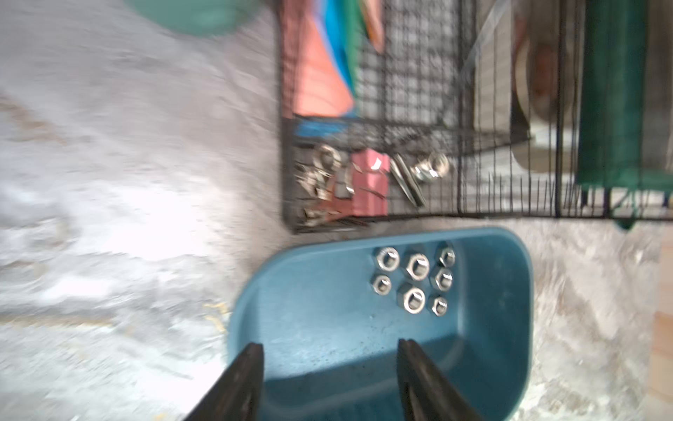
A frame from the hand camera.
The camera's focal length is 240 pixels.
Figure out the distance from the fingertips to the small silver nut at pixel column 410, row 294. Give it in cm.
Roughly 15.0 cm.

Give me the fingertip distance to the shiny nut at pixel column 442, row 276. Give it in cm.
Looks like 19.0 cm.

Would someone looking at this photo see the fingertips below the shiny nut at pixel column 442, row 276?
Yes.

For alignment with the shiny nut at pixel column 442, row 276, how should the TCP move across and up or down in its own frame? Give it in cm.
In the gripper's own frame, pointing the fingers straight at the shiny nut at pixel column 442, row 276 calls for a shift of 11.7 cm right and 7.6 cm down.

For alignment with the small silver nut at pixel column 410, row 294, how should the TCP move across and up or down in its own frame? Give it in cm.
The gripper should go 7.6 cm right and 7.6 cm down.

